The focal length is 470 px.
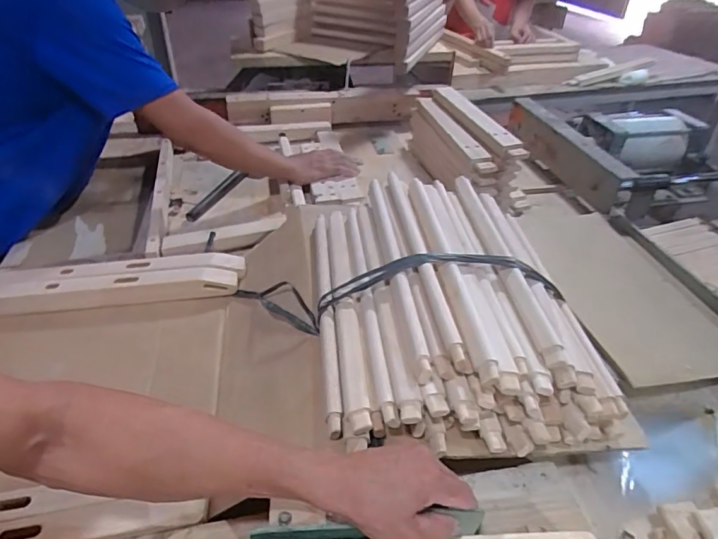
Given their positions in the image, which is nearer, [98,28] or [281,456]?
[281,456]

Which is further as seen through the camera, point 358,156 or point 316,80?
point 316,80

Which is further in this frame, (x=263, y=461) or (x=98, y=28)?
(x=98, y=28)

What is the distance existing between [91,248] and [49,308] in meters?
0.18

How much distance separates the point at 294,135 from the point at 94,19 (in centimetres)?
56.6

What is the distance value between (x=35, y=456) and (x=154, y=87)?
24.24 inches

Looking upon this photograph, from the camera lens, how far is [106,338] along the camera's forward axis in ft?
2.38

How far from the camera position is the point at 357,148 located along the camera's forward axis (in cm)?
129.1

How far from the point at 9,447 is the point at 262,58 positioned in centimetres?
127.8

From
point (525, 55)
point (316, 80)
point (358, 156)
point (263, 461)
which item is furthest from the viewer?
point (525, 55)

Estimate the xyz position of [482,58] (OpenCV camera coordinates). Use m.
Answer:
(0.476, -0.814, 1.825)

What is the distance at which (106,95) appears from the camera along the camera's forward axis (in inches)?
31.01

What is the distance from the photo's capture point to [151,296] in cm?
75.2

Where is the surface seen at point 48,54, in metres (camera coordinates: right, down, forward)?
(-0.490, -0.339, 0.747)

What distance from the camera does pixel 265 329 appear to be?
68.1 centimetres

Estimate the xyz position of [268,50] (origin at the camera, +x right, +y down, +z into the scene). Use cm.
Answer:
(-26.5, -64.0, 138.5)

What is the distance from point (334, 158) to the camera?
3.471 feet

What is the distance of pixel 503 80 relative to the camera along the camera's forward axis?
1.81m

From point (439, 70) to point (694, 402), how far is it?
1.32m

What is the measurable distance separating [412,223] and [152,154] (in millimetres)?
765

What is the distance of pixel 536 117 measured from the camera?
4.065 ft

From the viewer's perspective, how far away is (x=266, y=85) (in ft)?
4.77

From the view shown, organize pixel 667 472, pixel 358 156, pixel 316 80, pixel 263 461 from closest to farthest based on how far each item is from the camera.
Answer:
pixel 263 461 < pixel 667 472 < pixel 358 156 < pixel 316 80
